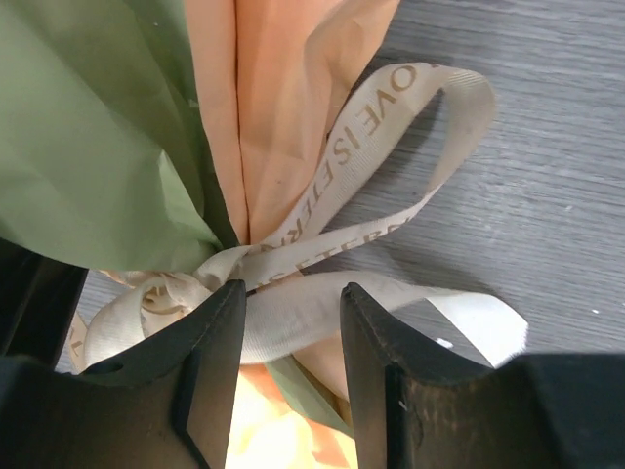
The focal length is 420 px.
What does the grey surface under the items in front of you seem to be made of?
It seems to be made of wood, or something with a wood-grain finish.
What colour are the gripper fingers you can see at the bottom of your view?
The gripper fingers are black.
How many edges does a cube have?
Twelve edges
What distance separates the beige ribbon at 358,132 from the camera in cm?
15.1 centimeters
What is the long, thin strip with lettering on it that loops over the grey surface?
It is a ribbon with printed words on it.
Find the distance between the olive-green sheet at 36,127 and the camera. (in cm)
9.3 centimeters
